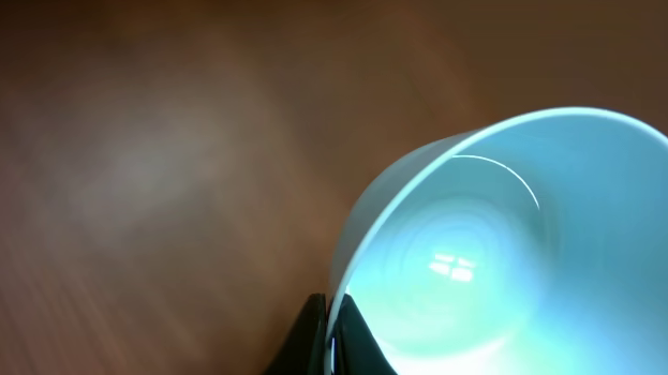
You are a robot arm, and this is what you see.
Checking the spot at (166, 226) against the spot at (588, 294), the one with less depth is the spot at (588, 294).
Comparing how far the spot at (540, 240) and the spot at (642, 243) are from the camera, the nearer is the spot at (642, 243).
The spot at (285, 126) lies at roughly 37.0 centimetres from the camera.
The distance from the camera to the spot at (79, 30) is 30.6 centimetres.
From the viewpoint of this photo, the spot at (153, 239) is 29.6 centimetres away.
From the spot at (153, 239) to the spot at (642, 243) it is 31.5 centimetres.
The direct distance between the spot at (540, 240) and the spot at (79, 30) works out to 38.6 centimetres.
